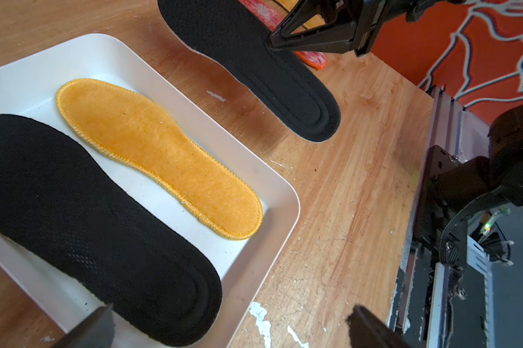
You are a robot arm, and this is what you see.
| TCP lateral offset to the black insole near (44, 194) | Left: 13.9 cm. |
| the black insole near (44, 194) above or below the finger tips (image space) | Above. |
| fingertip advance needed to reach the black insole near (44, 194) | 9.4 cm. |
